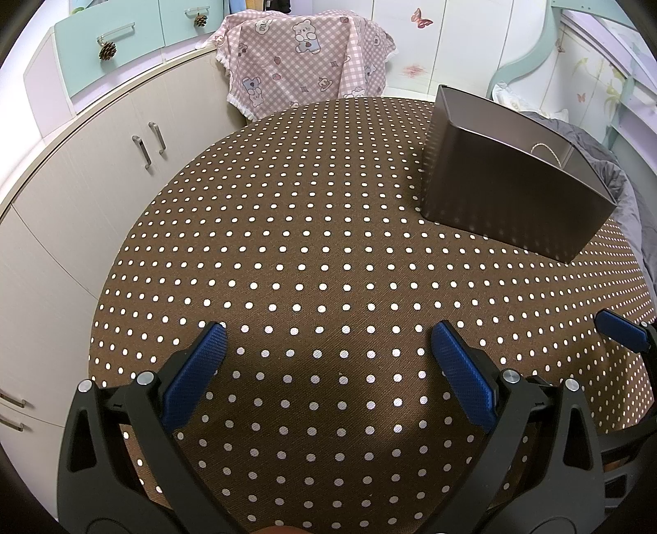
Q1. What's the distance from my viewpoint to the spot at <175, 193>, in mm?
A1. Approx. 168 mm

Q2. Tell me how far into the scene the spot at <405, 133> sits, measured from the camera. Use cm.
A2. Approx. 22.6 cm

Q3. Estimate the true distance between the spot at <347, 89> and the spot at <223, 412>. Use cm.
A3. Approx. 83.2 cm

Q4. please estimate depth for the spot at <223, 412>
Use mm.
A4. Approx. 87 mm

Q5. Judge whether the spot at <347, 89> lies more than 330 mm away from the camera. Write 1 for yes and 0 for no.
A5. 1

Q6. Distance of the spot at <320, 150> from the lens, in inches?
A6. Approx. 7.8 in

